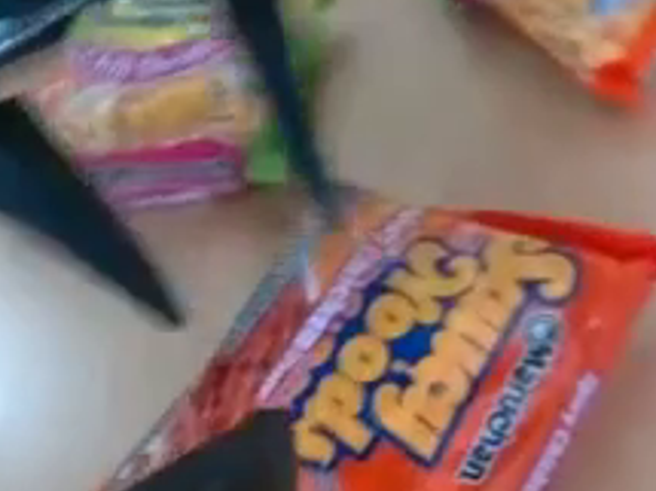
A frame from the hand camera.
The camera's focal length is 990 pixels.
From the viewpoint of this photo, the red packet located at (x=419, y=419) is 0.24 m away.
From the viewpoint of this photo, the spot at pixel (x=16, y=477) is 0.34 m away.
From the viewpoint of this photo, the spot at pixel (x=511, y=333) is 0.24 m away.
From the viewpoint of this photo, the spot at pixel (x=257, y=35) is 0.24 m away.
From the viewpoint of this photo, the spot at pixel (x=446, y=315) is 0.25 m away.
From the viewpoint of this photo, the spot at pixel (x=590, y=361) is 0.23 m away.
